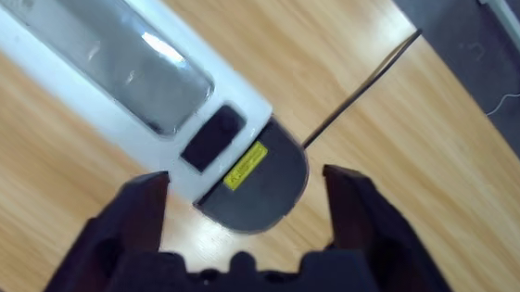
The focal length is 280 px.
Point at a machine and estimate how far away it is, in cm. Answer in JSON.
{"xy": [104, 73], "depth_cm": 16.6}
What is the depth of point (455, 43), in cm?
127.5
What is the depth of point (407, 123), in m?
0.444
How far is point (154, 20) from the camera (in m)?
0.172
